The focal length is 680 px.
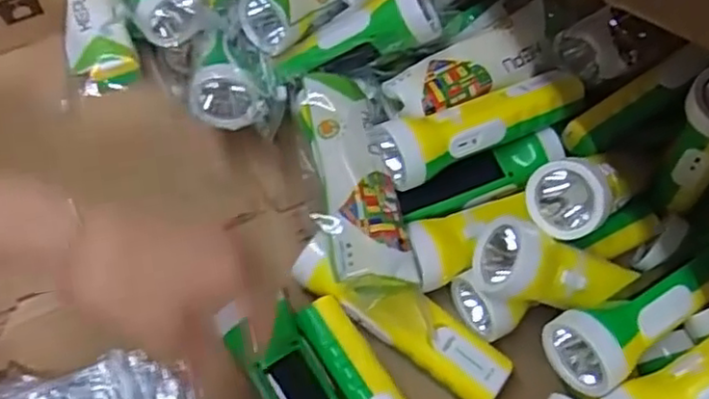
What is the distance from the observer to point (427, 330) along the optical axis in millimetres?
471

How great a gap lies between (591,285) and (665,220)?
0.110 metres

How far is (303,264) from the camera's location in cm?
48.6

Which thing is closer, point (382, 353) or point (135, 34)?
point (382, 353)

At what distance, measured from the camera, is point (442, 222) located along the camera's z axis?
0.508 meters

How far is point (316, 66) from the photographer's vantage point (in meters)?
0.545

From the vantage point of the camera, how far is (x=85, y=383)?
0.470 meters

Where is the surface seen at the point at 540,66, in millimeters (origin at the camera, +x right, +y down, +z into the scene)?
(147, -105, 541)

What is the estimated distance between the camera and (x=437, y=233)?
0.502m

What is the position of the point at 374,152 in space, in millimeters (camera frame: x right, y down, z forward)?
(14, -34, 496)

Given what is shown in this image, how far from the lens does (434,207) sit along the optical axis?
0.522m

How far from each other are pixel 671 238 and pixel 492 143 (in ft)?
0.487

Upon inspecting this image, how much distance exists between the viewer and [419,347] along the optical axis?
47.4cm

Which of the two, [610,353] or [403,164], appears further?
[403,164]

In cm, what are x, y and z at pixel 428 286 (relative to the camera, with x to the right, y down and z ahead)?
(5.4, 6.4, 50.3)

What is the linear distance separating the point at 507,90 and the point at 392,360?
0.224 metres

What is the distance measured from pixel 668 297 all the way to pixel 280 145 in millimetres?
304

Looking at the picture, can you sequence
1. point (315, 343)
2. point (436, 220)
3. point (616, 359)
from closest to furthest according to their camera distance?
point (616, 359) < point (315, 343) < point (436, 220)

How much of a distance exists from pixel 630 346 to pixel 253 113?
0.311 m

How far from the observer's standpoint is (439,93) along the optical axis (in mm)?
526

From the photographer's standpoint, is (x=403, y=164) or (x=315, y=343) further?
(x=403, y=164)

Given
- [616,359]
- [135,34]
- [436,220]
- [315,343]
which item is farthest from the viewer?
[135,34]

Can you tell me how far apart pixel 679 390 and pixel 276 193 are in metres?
0.320
